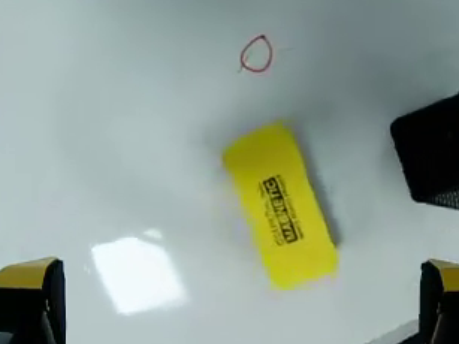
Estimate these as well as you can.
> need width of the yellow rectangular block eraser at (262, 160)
about 4.5 cm
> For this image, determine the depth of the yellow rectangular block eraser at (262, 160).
about 20.6 cm
